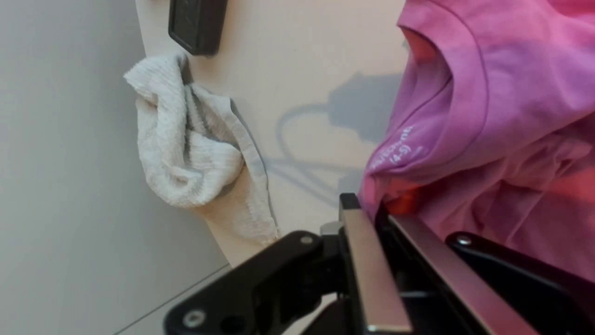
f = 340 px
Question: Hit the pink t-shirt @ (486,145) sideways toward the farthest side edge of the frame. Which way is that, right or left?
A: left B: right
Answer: A

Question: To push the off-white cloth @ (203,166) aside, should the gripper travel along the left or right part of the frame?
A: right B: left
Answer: B

